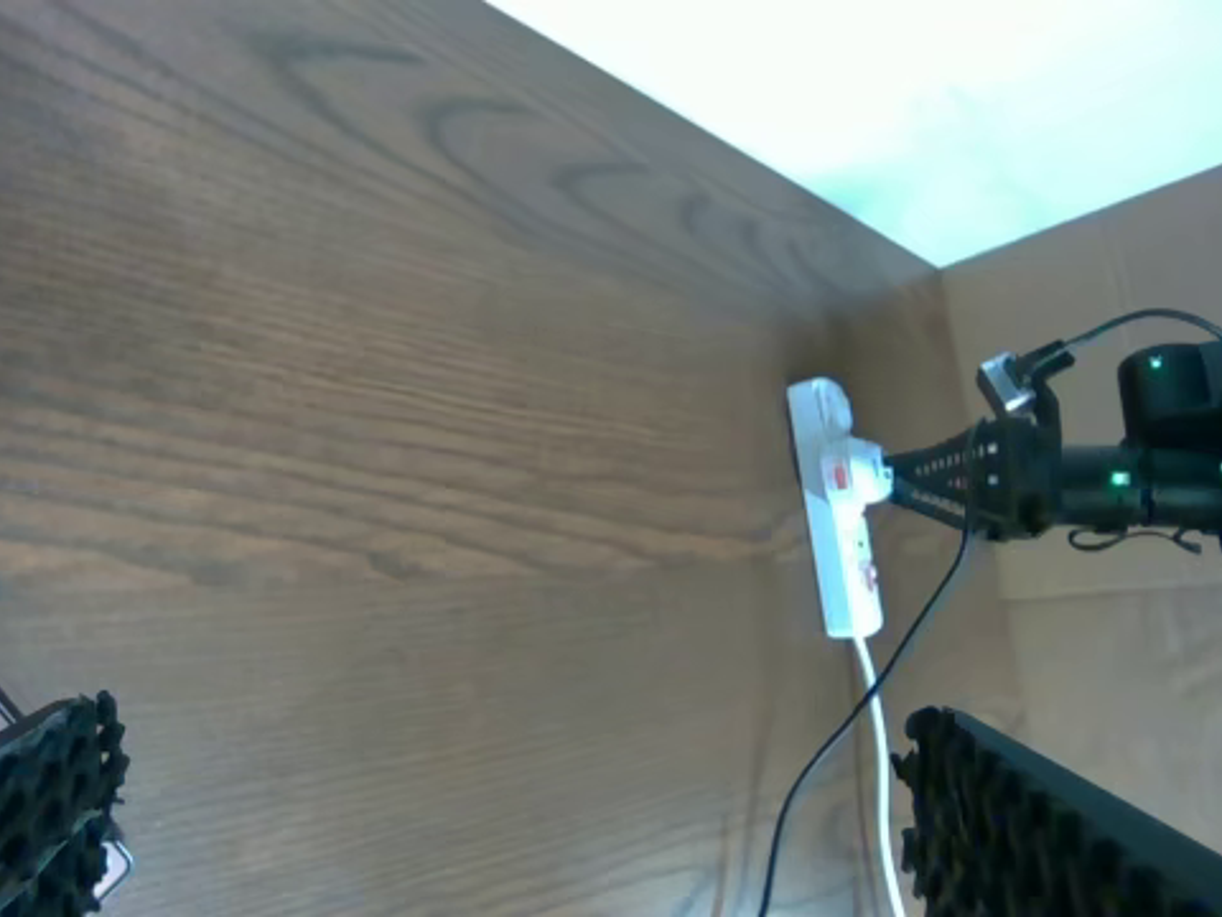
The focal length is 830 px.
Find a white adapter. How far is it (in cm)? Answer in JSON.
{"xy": [846, 480], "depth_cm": 63.7}
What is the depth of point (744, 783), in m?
0.539
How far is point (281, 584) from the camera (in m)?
0.341
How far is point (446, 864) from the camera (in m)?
0.370
